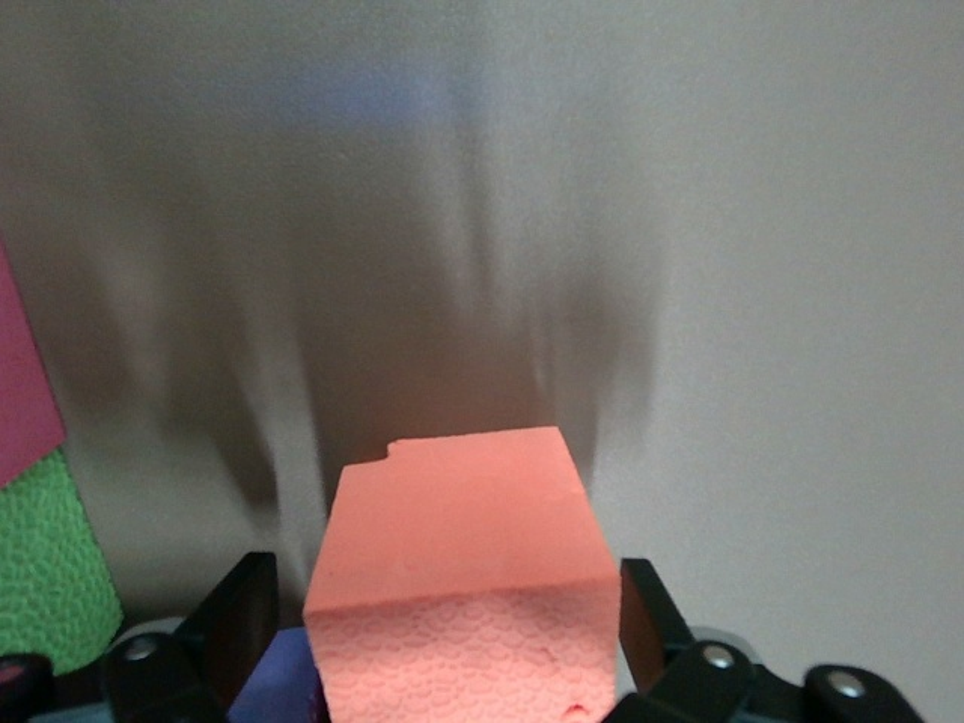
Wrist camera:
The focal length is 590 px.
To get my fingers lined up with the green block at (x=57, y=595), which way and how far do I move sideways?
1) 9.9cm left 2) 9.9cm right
1) 9.9cm left
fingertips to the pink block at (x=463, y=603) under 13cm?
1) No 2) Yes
2) Yes
